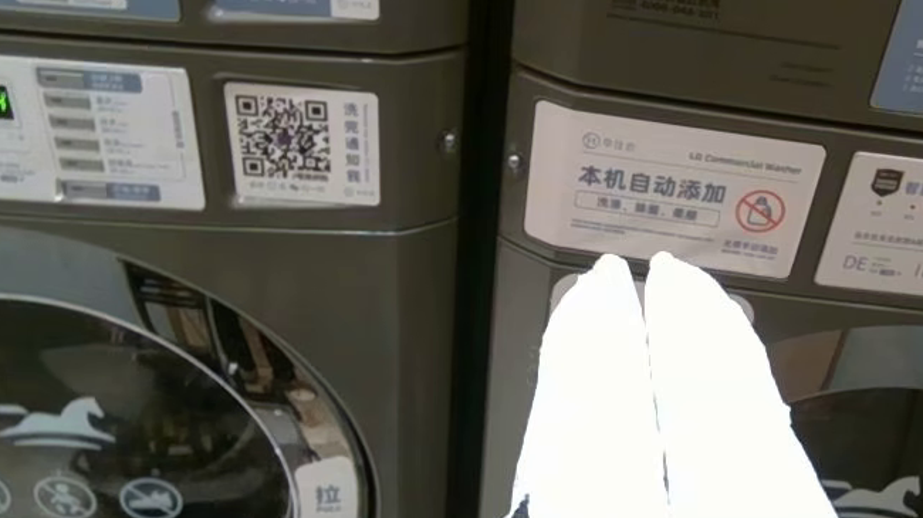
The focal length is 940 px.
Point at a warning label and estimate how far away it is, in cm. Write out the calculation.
Pixel: (646, 188)
Opposite edges: (531, 171), (807, 215)
Size in pixels = √((807 − 531)² + (215 − 171)²) = 279 px
Actual size ≈ 18.9 cm
Distance = focal length × actual size ÷ size in pixels = 940 × 18.9 ÷ 279 = 63.7 cm
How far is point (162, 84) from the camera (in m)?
0.59
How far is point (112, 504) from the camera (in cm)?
83.8
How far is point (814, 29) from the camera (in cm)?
55.3
